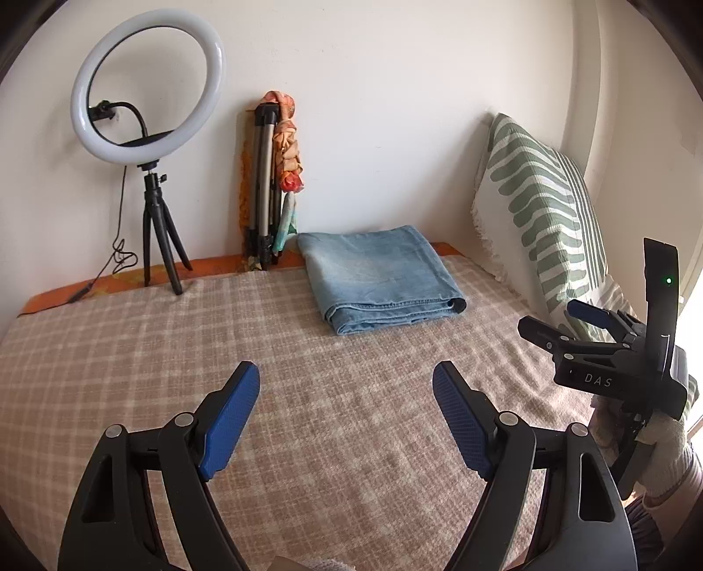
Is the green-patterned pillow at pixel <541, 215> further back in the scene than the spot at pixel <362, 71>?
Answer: Yes
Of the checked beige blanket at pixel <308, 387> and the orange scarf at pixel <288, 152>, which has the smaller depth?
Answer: The checked beige blanket
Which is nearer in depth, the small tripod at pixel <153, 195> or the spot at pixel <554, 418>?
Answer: The spot at pixel <554, 418>
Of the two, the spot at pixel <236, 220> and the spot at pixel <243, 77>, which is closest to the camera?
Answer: The spot at pixel <243, 77>
